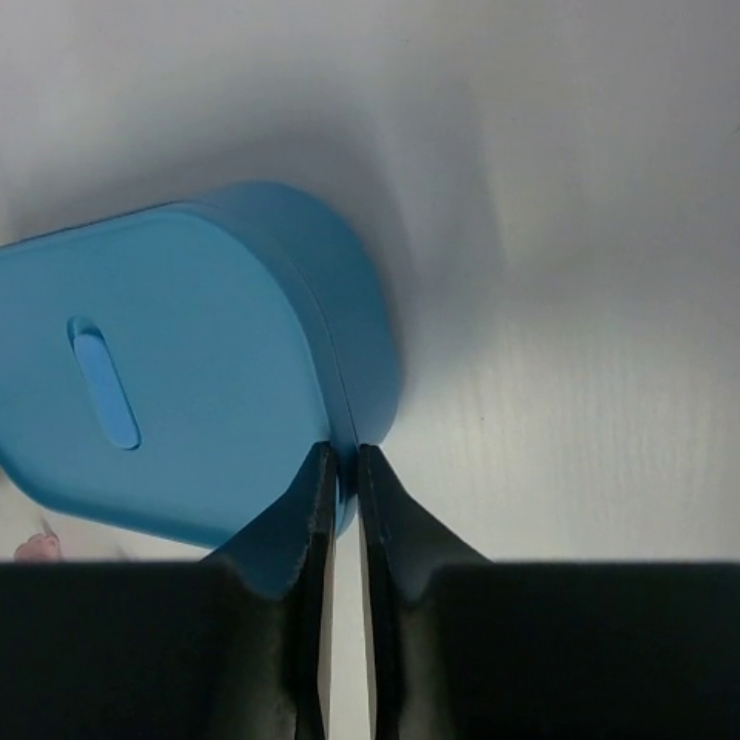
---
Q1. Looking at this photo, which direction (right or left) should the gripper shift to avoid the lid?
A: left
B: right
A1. B: right

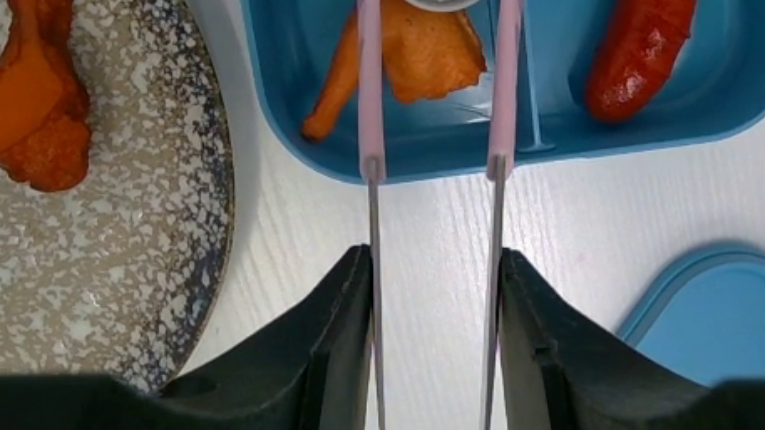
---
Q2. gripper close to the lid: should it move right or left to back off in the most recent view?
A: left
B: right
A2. A: left

